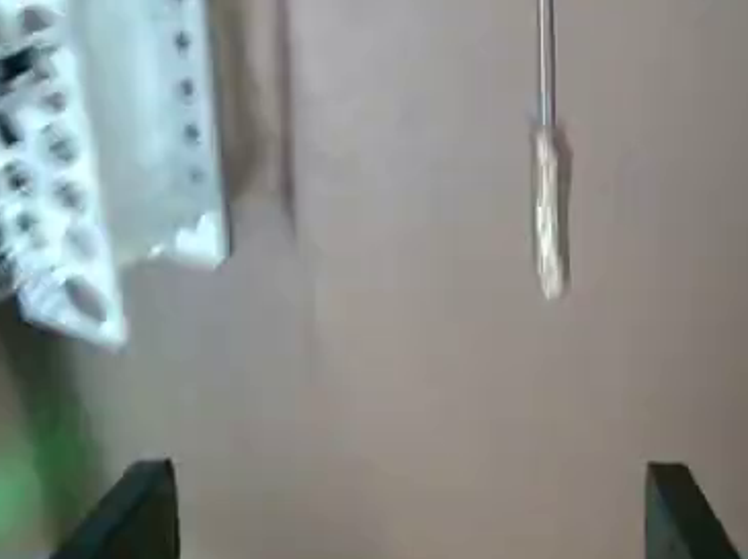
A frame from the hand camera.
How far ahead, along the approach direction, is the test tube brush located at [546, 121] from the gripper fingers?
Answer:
About 235 mm, forward only.
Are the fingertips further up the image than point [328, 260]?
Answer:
No.
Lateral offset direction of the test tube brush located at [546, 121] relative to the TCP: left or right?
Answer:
Should be right.
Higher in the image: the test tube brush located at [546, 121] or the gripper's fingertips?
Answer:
In the image, the test tube brush located at [546, 121] appears higher than the gripper's fingertips.
